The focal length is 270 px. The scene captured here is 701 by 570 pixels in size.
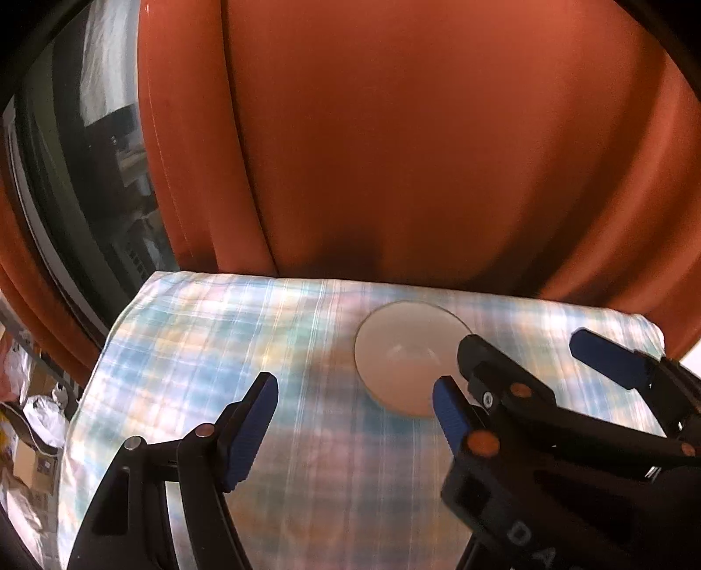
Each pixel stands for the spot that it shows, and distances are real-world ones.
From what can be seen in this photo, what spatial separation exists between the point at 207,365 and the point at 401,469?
0.24 metres

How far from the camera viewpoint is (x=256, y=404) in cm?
9.5

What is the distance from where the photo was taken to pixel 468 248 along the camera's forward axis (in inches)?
13.42

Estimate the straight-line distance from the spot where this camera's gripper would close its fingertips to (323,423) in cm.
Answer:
15.0

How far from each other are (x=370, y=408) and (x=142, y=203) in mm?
1782

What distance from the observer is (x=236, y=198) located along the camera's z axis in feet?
0.92

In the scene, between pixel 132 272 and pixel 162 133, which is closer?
pixel 162 133

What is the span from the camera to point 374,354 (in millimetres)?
261

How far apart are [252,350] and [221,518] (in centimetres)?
27.2

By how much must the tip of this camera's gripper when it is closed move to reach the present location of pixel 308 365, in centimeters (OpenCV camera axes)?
(-5.0, 3.1, 16.4)

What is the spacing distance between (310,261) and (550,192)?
34.1 cm

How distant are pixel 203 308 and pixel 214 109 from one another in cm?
25.6

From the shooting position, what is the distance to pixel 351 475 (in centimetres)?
21.9

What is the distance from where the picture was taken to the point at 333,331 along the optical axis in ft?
1.07

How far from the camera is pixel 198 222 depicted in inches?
12.89

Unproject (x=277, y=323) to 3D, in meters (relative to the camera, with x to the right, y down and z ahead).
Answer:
(-0.095, 0.022, 0.328)

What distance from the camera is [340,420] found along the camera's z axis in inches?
10.07

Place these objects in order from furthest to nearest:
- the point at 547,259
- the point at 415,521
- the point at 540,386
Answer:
the point at 547,259, the point at 415,521, the point at 540,386

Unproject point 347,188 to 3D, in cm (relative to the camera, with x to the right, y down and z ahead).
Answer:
(-0.7, -13.2, 28.3)

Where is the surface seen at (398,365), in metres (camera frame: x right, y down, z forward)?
(0.048, 0.062, 0.275)

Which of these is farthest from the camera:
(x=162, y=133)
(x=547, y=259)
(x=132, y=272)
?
(x=132, y=272)

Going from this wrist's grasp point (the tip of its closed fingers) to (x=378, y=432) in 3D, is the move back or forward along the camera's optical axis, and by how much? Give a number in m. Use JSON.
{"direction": "forward", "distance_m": 0.119}

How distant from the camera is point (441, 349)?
27.3 cm

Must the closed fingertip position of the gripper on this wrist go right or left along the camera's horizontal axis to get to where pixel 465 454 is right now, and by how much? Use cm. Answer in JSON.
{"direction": "right", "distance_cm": 2.5}

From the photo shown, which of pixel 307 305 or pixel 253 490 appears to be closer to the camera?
pixel 253 490

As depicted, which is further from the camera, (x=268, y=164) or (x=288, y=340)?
(x=288, y=340)

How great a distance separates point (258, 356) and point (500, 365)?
0.891ft
